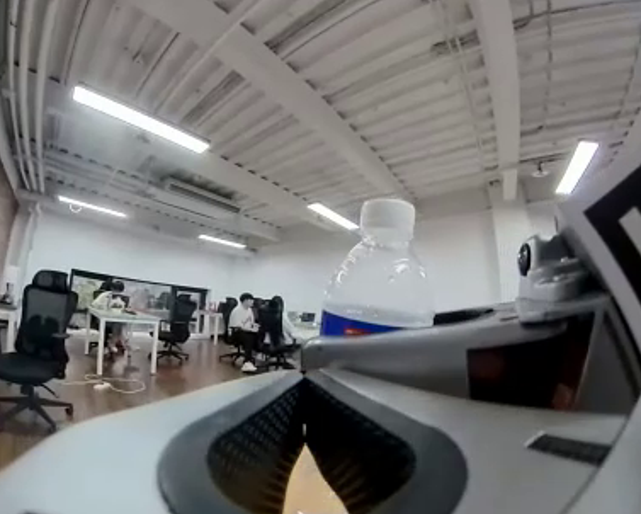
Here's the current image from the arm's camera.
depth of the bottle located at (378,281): 12.2 cm
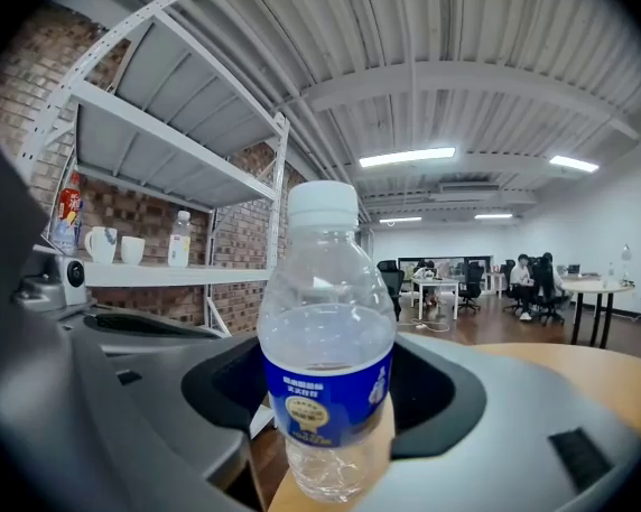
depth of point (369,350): 7.9 cm
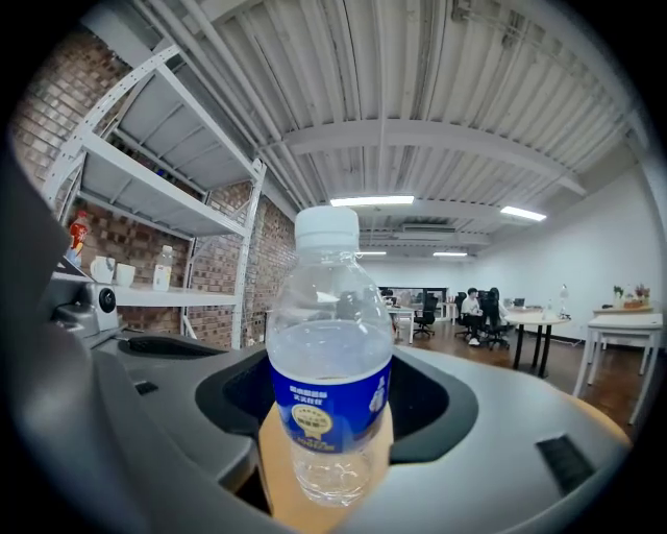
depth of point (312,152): 180.4 cm
